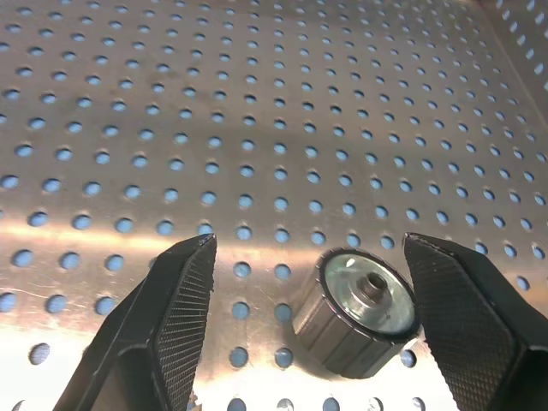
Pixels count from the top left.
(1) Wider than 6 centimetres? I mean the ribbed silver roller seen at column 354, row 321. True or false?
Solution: False
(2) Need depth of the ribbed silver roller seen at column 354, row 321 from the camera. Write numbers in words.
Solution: Ten centimetres
